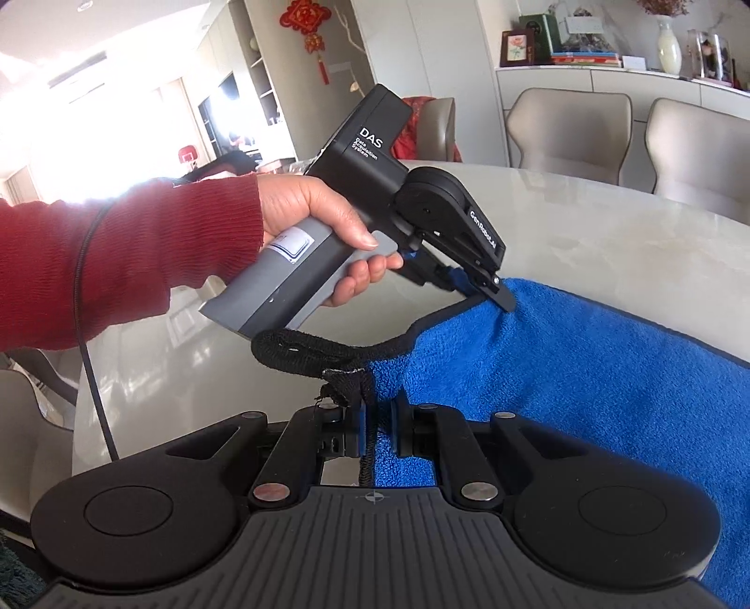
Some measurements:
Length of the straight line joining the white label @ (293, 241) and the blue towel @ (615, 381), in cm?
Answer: 25 cm
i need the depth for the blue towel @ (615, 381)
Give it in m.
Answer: 0.22 m
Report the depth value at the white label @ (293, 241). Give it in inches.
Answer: 8 in
